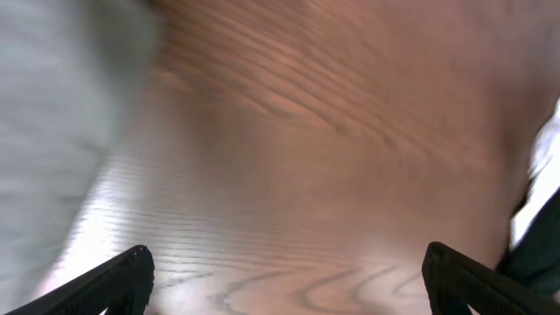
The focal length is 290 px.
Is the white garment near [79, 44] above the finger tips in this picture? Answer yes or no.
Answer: Yes
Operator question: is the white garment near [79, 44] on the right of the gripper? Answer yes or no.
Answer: No
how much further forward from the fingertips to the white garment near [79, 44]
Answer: 15.6 cm
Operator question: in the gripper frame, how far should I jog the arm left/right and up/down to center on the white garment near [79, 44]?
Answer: Left by 15.2 cm, then up by 5.6 cm
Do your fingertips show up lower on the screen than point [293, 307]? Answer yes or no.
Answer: No
